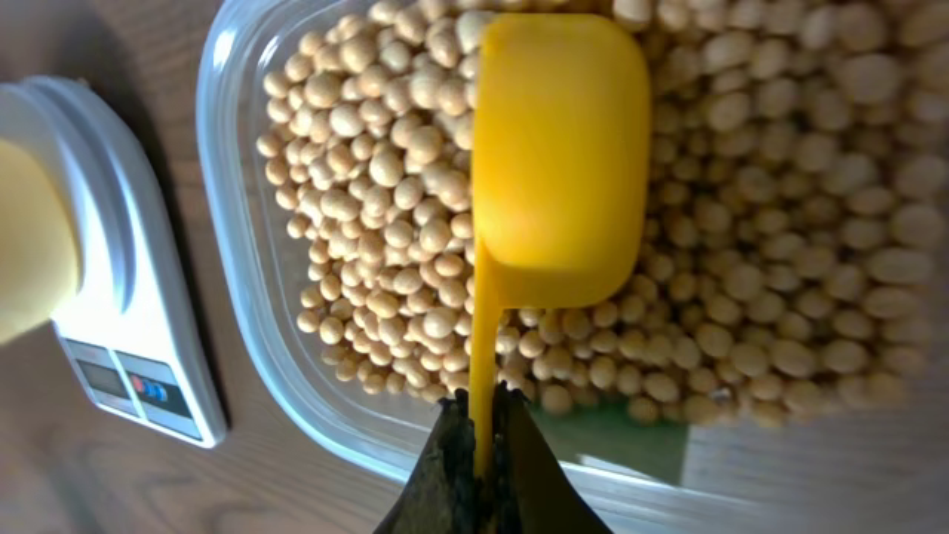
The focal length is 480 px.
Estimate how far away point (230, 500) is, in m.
0.323
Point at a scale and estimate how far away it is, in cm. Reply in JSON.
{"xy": [126, 331], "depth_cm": 28.2}
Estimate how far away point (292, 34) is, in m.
0.109
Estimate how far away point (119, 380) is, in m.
0.317
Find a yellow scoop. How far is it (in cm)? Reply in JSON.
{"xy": [539, 61], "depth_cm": 8.5}
